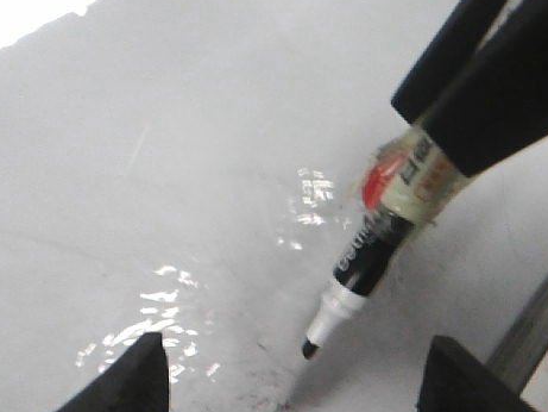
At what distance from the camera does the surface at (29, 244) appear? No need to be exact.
Around 198 millimetres
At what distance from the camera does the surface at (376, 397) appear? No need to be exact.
Around 240 millimetres
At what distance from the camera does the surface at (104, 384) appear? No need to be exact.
Around 91 millimetres
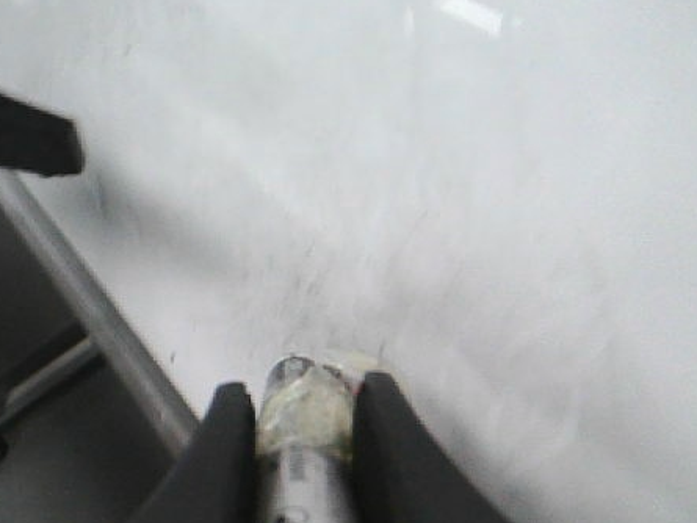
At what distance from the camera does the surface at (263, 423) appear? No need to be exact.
Around 99 millimetres
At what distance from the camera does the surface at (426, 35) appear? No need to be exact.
Around 213 millimetres
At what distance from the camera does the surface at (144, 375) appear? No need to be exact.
Around 312 millimetres
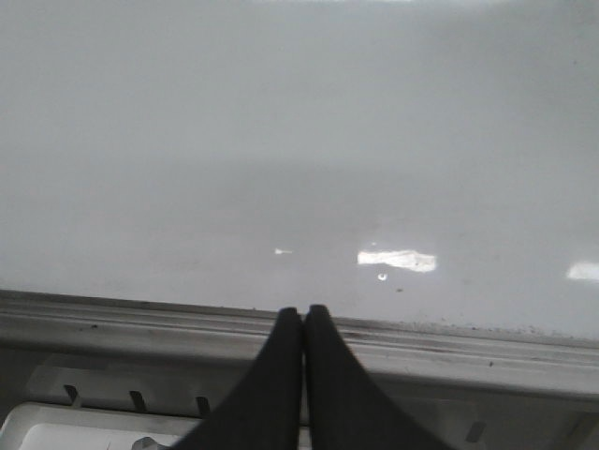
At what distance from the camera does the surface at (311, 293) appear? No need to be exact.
Around 171 millimetres
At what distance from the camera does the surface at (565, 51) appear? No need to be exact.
Around 169 millimetres
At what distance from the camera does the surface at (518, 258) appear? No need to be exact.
Around 167 millimetres
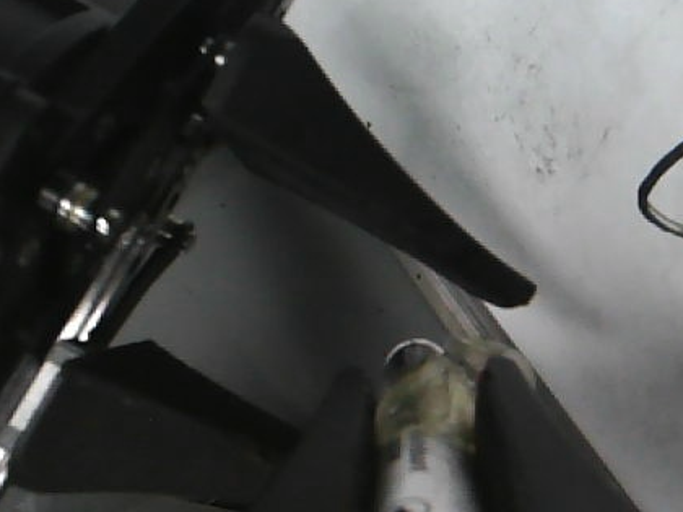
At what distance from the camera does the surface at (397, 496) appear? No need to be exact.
Around 84 millimetres
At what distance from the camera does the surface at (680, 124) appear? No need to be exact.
Around 204 millimetres
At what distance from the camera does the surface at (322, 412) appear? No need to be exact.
Around 100 millimetres
